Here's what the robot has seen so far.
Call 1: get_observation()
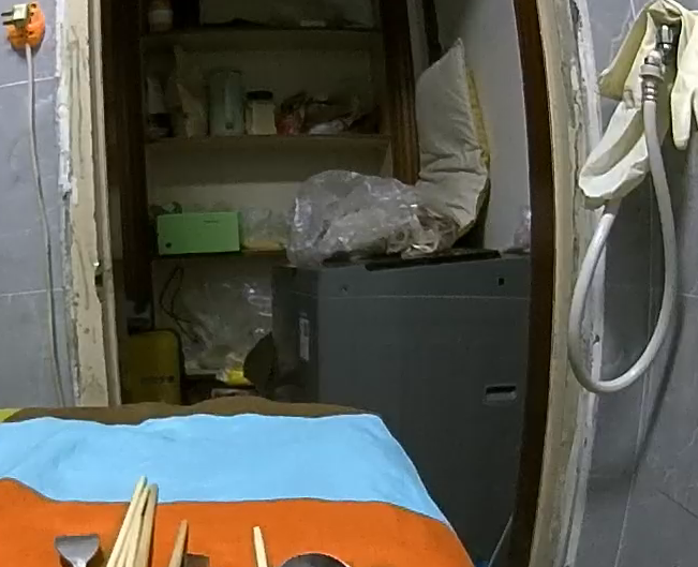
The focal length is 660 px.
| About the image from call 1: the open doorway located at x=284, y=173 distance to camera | 2.2 metres |
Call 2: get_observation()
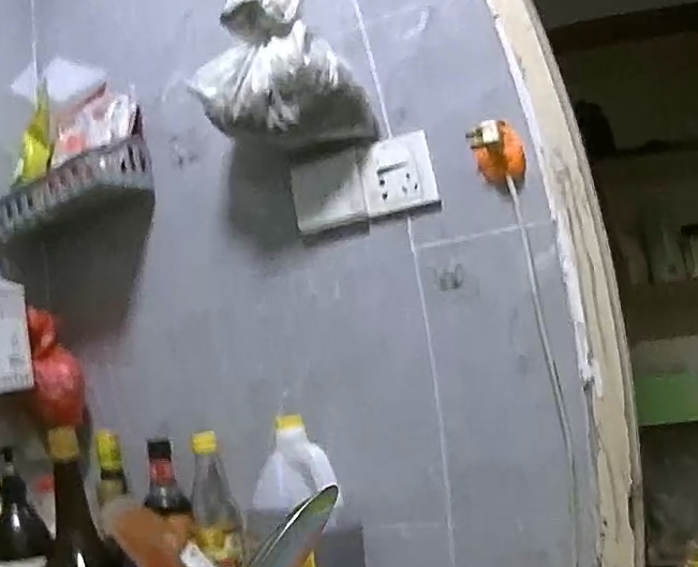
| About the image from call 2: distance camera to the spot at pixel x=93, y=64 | 1.0 metres |
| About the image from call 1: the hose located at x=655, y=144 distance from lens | 0.8 metres |
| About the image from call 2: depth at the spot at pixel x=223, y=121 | 0.7 metres |
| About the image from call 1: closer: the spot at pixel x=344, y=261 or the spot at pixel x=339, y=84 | The spot at pixel x=344, y=261 |
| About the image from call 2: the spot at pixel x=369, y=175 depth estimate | 0.8 metres |
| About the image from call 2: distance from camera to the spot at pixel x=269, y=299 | 0.8 metres |
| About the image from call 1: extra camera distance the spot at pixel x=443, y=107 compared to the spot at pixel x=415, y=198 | 0.4 metres |
